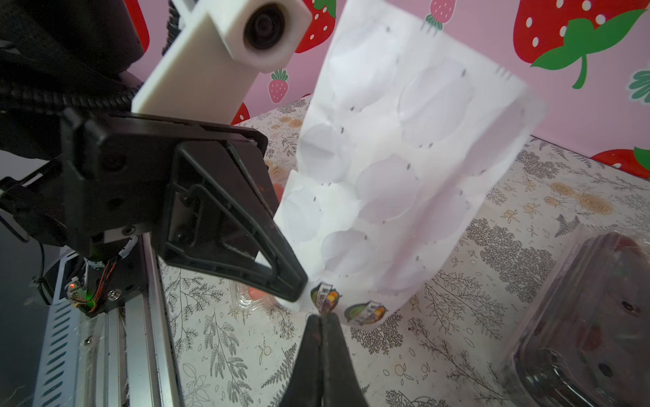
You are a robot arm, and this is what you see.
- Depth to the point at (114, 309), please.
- 30 cm or so.
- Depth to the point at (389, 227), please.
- 9 cm or so.
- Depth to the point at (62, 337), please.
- 28 cm or so.
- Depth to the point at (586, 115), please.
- 43 cm or so.
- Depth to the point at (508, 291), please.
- 28 cm or so.
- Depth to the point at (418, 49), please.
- 7 cm or so.
